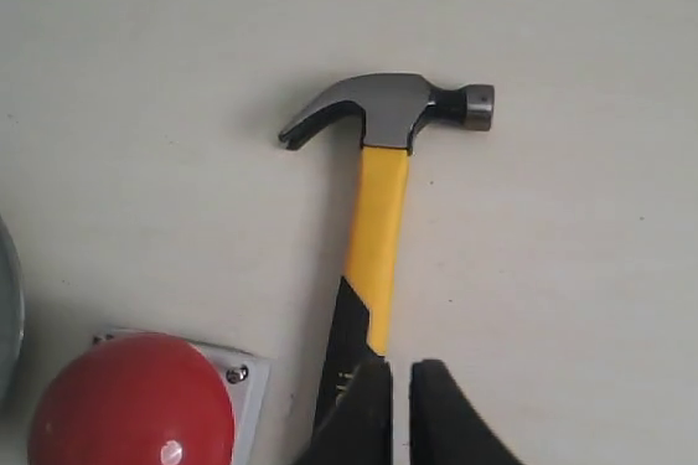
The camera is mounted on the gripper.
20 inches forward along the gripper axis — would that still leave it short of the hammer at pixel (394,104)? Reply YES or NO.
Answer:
NO
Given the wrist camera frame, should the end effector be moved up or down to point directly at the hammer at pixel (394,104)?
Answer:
up
